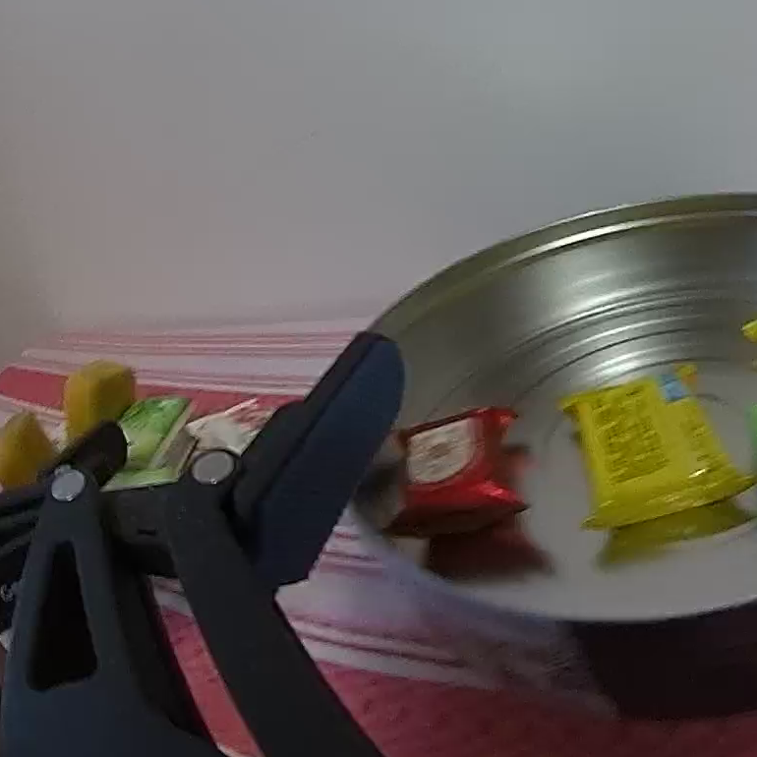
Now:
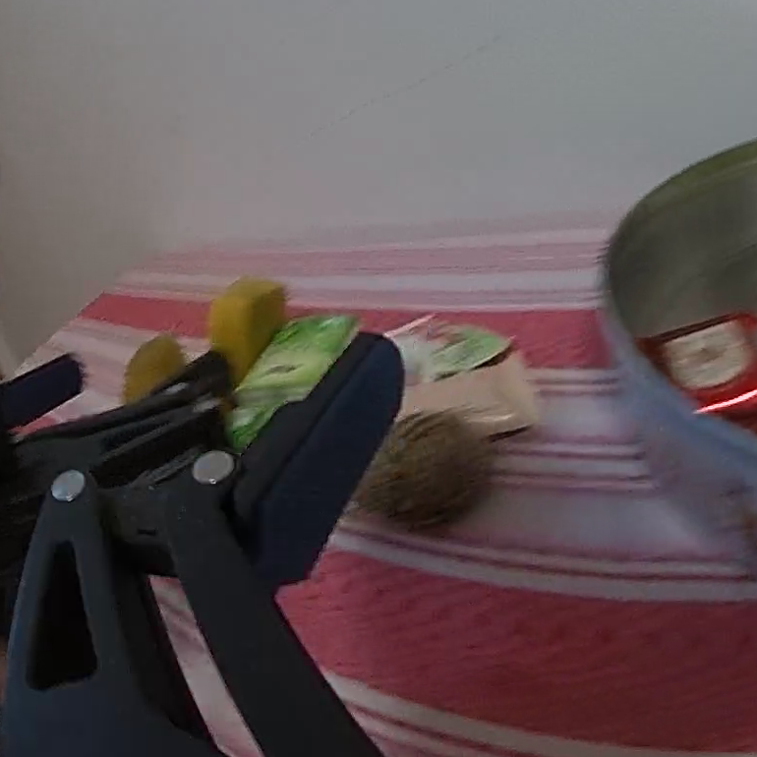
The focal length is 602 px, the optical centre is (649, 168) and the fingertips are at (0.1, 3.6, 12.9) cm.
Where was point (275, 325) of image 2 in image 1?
[125, 403]
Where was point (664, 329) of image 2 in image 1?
[419, 423]
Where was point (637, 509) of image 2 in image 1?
[375, 588]
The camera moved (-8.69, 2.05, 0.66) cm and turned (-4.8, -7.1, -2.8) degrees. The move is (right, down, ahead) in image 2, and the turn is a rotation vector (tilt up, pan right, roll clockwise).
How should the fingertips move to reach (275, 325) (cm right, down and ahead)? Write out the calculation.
Match in image 1: (125, 403)
Lens distortion: too large to triangulate
Estimated depth ~ 28.1 cm
Right of the camera ~ -20.8 cm
Down from the camera ~ 8.8 cm
Offset = (right, down, depth) - fingertips = (-20.8, 8.8, 28.1) - (0.1, 3.6, 12.9) = (-20.9, 5.2, 15.2) cm
Between the fingers? no
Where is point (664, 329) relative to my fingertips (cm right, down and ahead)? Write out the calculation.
Match in image 1: (419, 423)
Lens distortion: too large to triangulate
Estimated depth ~ 26.6 cm
Right of the camera ~ 0.7 cm
Down from the camera ~ 7.3 cm
Offset = (right, down, depth) - fingertips = (0.7, 7.3, 26.6) - (0.1, 3.6, 12.9) = (0.6, 3.7, 13.7) cm
Between the fingers? no
